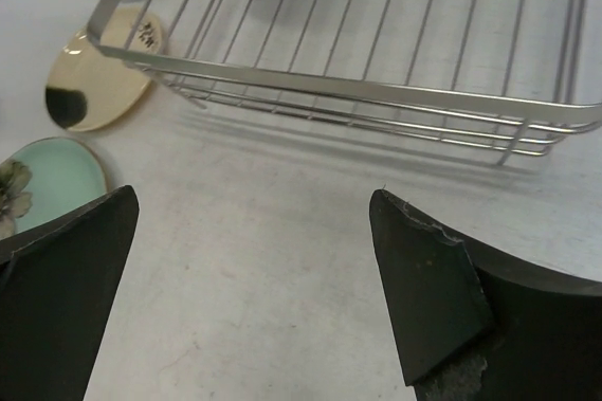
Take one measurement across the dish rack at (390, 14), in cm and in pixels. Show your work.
Actual size ~ 34.2 cm
Opposite edges: (88, 28), (582, 28)
Size in the image = 582 - 88 = 494 px
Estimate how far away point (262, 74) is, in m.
0.22
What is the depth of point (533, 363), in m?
0.06
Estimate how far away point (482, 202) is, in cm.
26.1
